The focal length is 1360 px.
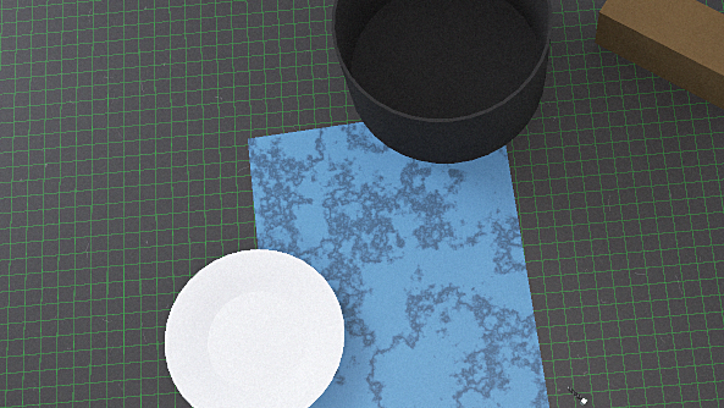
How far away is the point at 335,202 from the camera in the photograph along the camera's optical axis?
129.9 centimetres

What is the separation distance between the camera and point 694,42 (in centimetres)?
124.3

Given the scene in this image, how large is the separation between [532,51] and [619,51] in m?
0.084

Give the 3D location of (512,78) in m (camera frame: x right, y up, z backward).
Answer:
(0.146, 0.122, -1.317)

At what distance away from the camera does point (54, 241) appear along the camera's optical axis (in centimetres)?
131.5

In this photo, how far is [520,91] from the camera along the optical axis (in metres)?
1.193

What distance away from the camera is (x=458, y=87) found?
4.330 ft

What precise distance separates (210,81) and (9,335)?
310mm

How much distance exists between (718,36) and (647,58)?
7.4 centimetres

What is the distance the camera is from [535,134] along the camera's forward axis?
4.269 feet

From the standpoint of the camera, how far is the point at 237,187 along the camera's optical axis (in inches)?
51.74

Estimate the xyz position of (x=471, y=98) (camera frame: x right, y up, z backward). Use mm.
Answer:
(107, 102, -1315)

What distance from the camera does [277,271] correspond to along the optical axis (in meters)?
1.270

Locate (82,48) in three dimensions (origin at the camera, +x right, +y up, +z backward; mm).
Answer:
(-281, 157, -1378)

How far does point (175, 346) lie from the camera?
1.253 m
